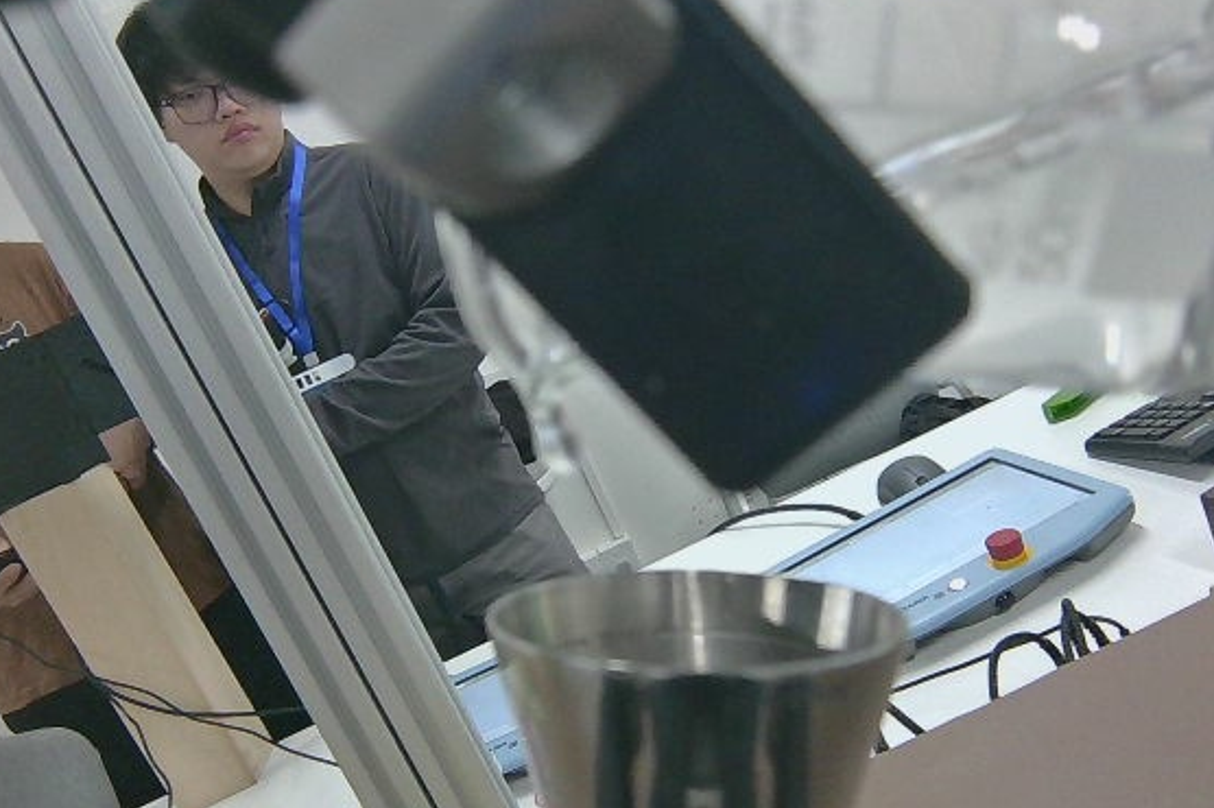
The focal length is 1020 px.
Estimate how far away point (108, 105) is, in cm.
42.9
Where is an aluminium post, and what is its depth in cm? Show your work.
Position in the image: (210, 470)
Edges: (184, 486), (309, 416)
Size in pixels = sqrt((309 - 184)^2 + (486 - 416)^2) = 143 px
Real size: about 6.4 cm
Depth = focal length * real size / size in pixels = 1020 * 6.4 / 143 = 45.7 cm
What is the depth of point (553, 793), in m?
0.304
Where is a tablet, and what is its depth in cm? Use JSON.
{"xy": [955, 553], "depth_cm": 88.2}
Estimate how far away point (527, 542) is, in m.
1.506
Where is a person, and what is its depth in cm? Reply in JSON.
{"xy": [374, 402], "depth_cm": 137.3}
